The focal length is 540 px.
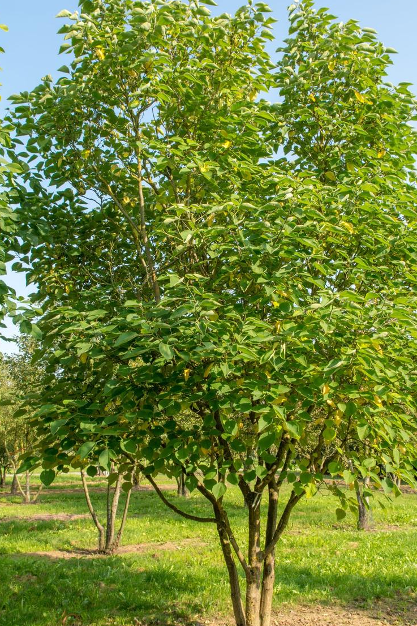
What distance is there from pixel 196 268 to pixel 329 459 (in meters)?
2.46

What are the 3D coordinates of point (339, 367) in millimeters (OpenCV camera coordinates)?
(978, 406, 3984)

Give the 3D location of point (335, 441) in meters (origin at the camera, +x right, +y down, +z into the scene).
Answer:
(1.26, 1.27, 5.32)

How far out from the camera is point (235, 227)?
4.63 metres

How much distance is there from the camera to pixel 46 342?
5.05 m

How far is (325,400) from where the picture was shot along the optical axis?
4095 mm

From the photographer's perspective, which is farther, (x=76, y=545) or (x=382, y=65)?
(x=76, y=545)

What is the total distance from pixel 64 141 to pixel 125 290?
165 cm

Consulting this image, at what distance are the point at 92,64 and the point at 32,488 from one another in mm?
27542

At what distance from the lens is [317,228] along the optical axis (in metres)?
4.24

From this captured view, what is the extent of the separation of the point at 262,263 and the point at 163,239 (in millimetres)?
1350

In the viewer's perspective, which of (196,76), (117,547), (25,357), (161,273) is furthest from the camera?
(25,357)

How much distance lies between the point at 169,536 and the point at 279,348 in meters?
10.0

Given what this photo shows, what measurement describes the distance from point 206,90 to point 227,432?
3426 mm

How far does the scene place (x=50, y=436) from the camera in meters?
4.62

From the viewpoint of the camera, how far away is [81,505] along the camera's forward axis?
20.3 metres

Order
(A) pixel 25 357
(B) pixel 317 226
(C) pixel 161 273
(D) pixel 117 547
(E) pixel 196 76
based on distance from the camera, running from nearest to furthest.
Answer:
1. (B) pixel 317 226
2. (E) pixel 196 76
3. (C) pixel 161 273
4. (D) pixel 117 547
5. (A) pixel 25 357

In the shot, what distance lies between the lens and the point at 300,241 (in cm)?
410

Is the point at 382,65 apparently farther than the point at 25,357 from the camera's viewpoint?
No

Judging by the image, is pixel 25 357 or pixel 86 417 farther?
pixel 25 357

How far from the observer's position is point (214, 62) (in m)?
5.21

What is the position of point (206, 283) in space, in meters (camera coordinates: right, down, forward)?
(-0.02, -0.29, 5.34)

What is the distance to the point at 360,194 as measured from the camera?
452 centimetres
